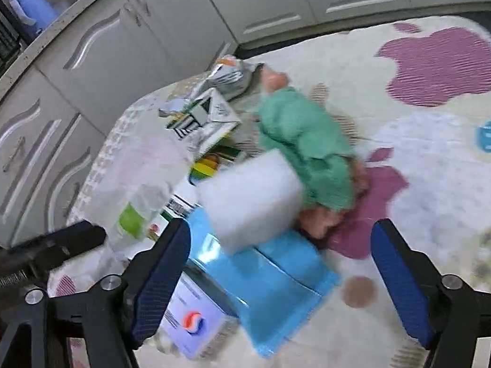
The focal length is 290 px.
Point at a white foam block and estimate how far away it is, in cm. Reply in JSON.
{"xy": [253, 201], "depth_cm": 15.9}
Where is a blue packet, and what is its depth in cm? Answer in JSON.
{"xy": [277, 282], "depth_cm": 16.0}
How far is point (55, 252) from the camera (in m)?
0.15
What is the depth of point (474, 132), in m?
0.18
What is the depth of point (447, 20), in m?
0.27
